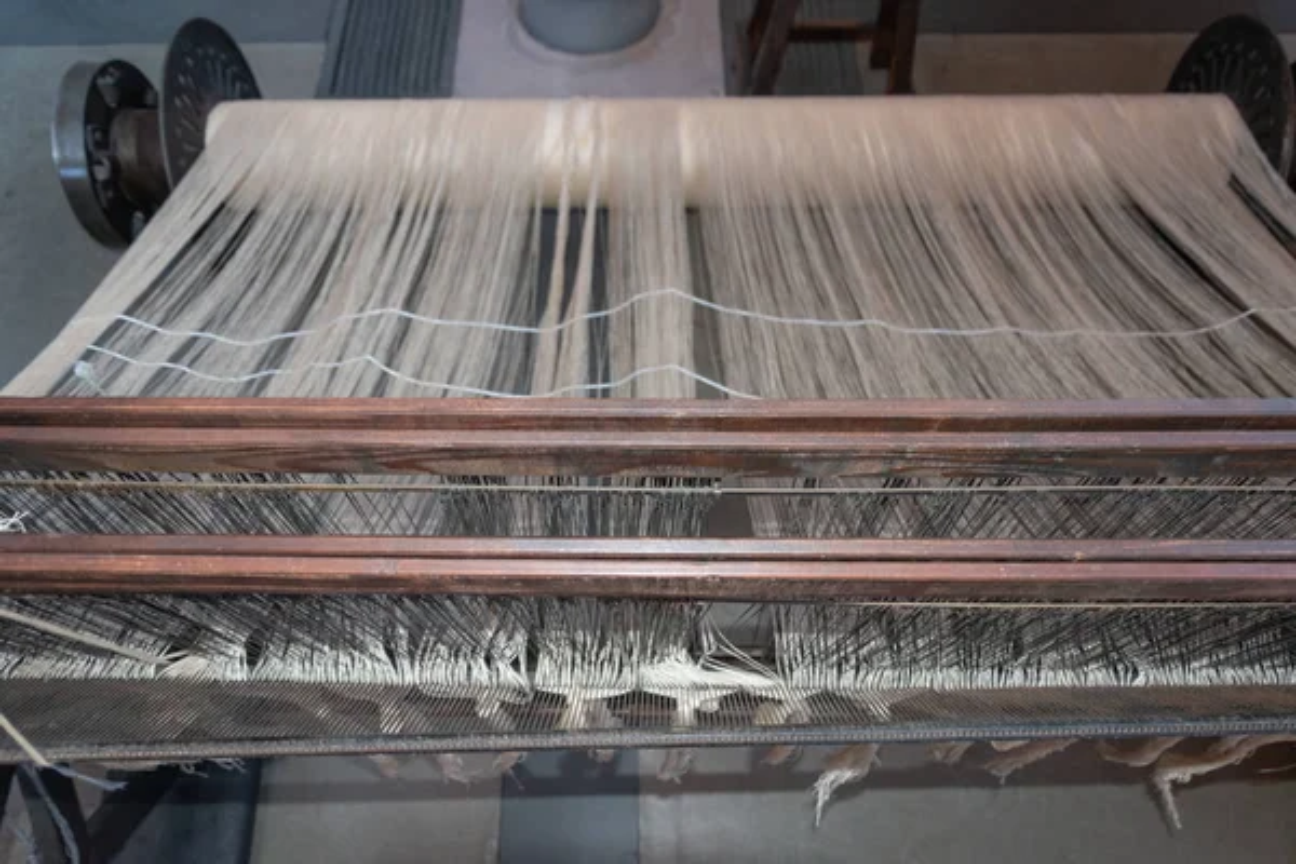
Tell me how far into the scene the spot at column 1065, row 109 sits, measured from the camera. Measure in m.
1.42
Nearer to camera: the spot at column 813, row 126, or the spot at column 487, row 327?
spot at column 487, row 327
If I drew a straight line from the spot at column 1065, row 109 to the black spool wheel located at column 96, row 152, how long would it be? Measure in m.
1.26
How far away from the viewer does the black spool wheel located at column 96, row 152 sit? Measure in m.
1.45
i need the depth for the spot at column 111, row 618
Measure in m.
1.09
